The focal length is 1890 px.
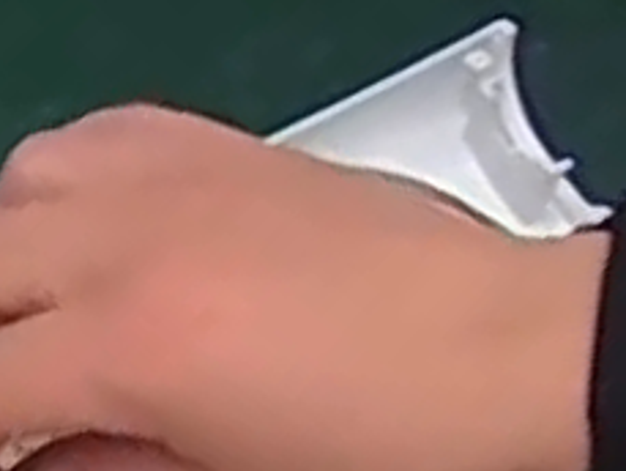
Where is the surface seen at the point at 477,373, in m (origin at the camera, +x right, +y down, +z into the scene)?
(0.028, 0.023, 0.320)

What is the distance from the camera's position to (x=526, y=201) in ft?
1.519

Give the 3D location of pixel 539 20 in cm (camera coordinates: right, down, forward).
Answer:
(5.9, -5.6, 50.0)

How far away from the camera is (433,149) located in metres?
0.463

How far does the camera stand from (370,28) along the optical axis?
19.96 inches

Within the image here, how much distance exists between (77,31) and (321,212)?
167mm

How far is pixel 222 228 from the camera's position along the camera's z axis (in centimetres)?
32.8

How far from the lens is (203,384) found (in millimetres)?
310

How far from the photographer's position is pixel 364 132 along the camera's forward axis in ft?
1.509

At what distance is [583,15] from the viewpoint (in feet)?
1.643

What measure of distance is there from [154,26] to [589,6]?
0.113 m

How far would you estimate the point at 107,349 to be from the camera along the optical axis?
1.020ft

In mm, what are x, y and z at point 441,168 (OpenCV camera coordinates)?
(31, -16, 464)

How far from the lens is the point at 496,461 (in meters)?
0.324
